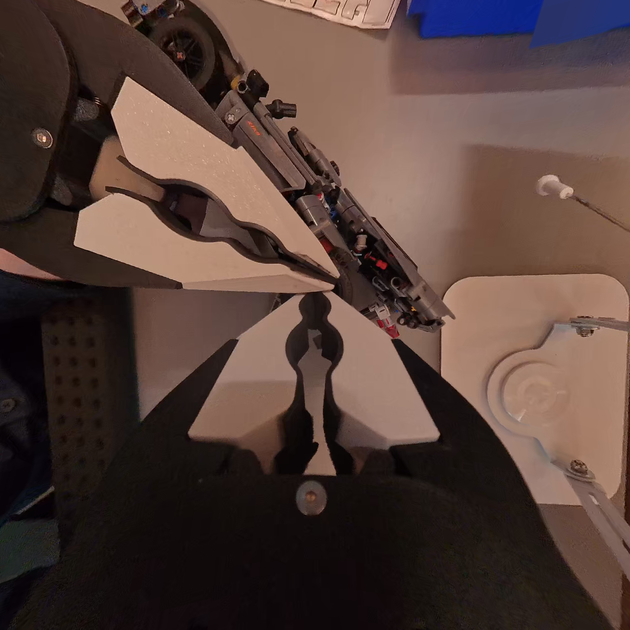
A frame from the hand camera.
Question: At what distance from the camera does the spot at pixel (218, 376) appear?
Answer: 7.9 centimetres

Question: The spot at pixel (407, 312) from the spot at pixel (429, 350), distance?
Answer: 9.5 centimetres

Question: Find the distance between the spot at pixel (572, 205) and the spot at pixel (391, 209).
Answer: 16.7 centimetres

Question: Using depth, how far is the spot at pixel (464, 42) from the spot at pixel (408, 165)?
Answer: 12.1 centimetres

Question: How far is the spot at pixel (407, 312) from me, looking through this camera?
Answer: 19.7 centimetres

